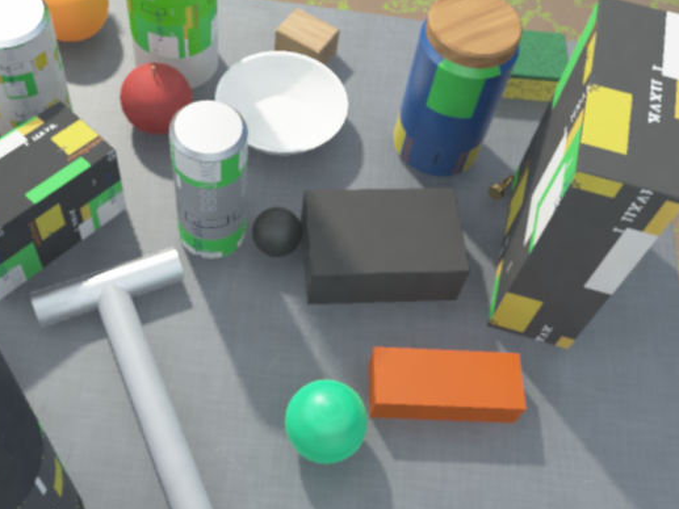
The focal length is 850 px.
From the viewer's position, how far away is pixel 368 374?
0.64 m

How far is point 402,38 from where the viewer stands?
0.83 m

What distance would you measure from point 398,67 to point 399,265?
25.2 cm

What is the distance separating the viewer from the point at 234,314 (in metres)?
0.65

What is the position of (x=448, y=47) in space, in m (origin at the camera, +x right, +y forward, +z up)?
(0.079, 0.621, 0.150)

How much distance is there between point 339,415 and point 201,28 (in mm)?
352

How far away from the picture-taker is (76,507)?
52.2 cm

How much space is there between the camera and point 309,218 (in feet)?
2.13

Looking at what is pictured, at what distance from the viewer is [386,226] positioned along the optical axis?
65.3 centimetres

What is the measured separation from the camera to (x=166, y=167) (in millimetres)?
716

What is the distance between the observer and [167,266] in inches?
25.14

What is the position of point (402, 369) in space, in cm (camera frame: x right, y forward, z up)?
(4.5, 61.2, -8.3)

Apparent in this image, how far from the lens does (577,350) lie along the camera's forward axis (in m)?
0.67

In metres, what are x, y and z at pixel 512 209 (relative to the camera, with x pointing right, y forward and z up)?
(0.143, 0.707, 0.037)
